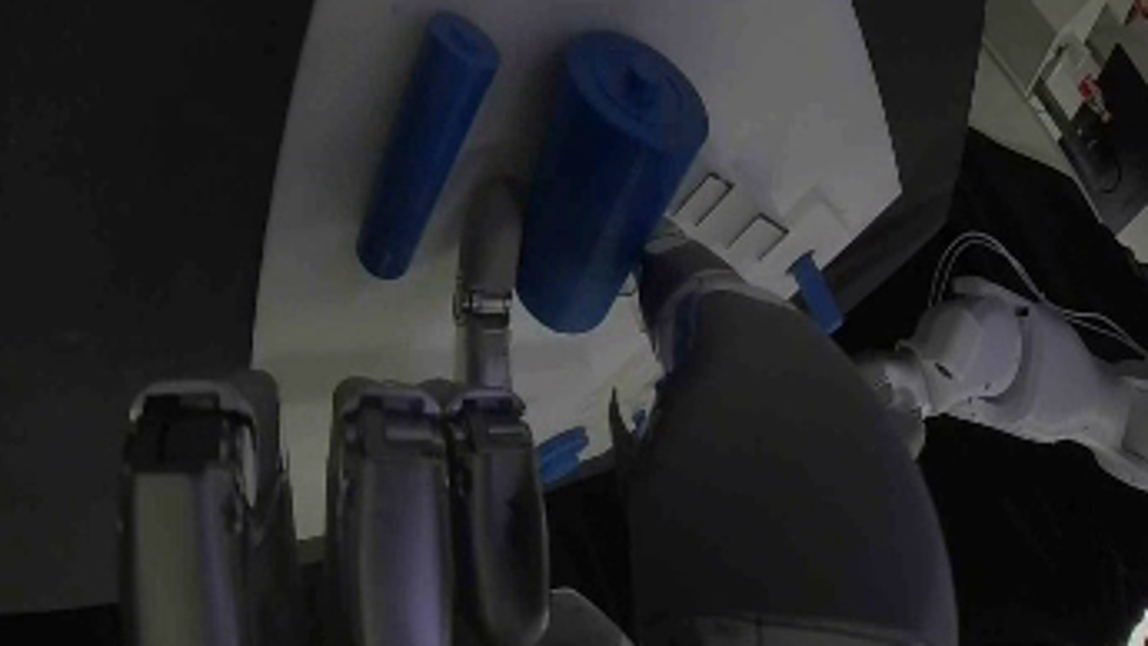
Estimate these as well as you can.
**What's the physical length of the thinner blue peg in cm? A rough figure will do. Digits only.**
5

**How far does the thinner blue peg lie from the point of view of this shot in cm? A rough figure will do. Digits only.**
8

